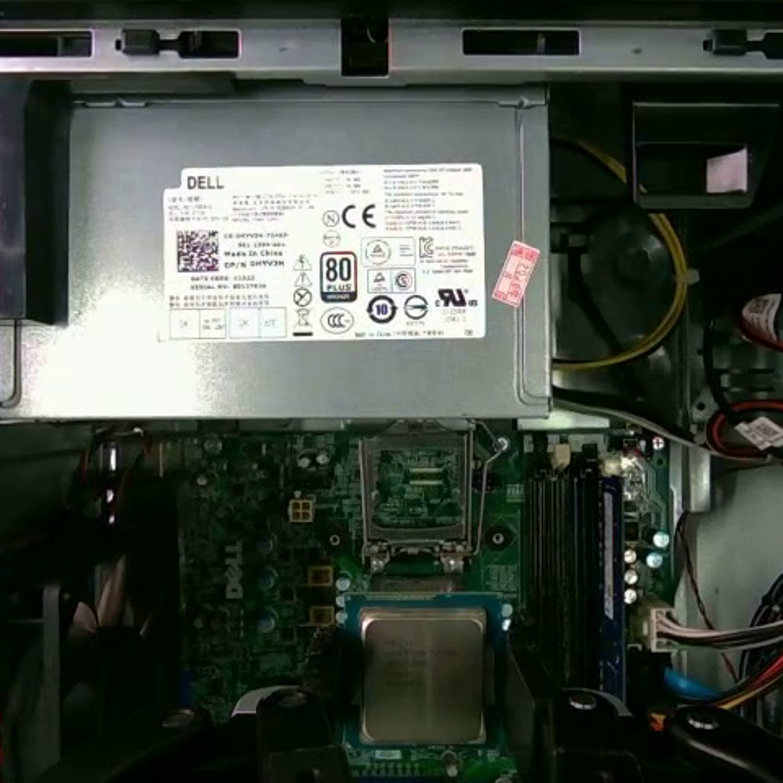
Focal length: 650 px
If a sonar at the camera pinged, whose echo would come back last, the cpu or the socket? Answer: the socket
Reading the image from its top edge downward, does the socket come after the cpu? Answer: no
If a flash went off at the camera, which object would its light reach first, the cpu or the socket? Answer: the cpu
Going from the top of the image toward the bottom, which do you get to later: the socket or the cpu? Answer: the cpu
